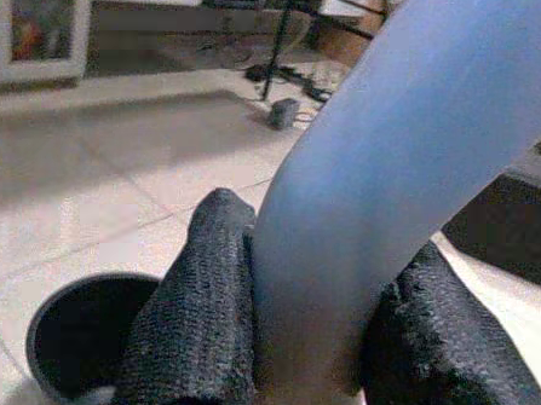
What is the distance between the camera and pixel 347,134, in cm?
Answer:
6.1
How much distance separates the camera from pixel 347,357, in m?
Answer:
0.072
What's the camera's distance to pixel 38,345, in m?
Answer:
0.591
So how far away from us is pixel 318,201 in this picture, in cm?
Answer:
6.2
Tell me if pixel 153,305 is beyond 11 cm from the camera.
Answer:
no
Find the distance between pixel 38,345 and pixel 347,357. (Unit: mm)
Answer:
614
